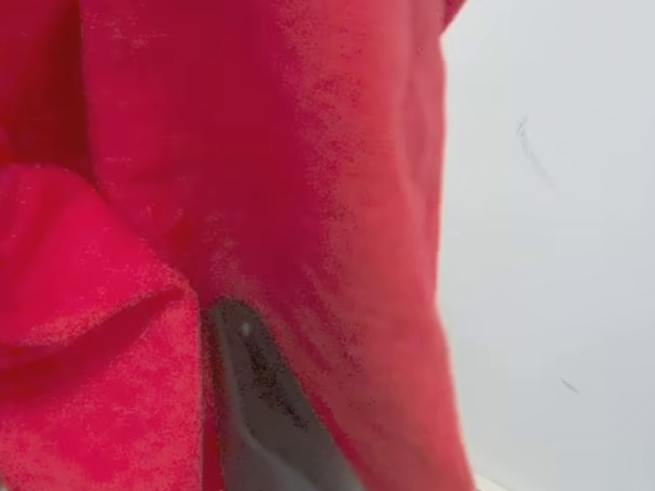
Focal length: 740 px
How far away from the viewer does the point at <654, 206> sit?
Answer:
around 52.9 centimeters
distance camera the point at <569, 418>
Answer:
around 63.2 centimeters
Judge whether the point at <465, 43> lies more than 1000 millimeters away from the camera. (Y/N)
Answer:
N
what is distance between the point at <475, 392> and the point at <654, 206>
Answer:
around 22.2 centimeters
